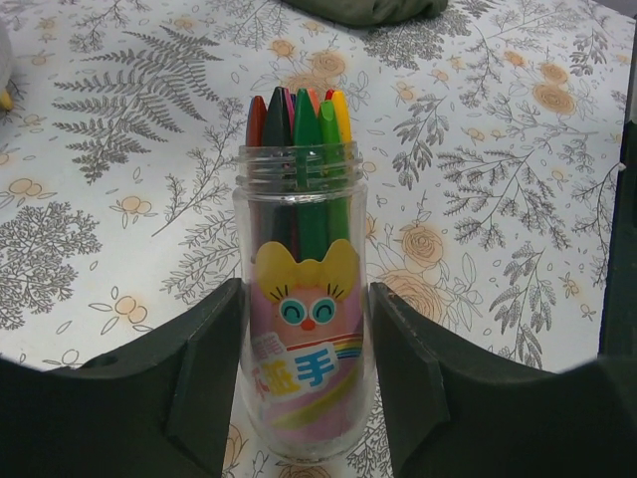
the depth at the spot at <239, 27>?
The spot at <239, 27> sits about 12.5 inches away.

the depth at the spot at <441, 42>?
The spot at <441, 42> sits about 14.1 inches away.

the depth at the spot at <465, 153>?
The spot at <465, 153> sits about 11.2 inches away.

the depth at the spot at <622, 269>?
The spot at <622, 269> sits about 10.0 inches away.

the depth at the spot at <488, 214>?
The spot at <488, 214> sits about 10.2 inches away.

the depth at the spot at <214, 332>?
The spot at <214, 332> sits about 4.1 inches away.

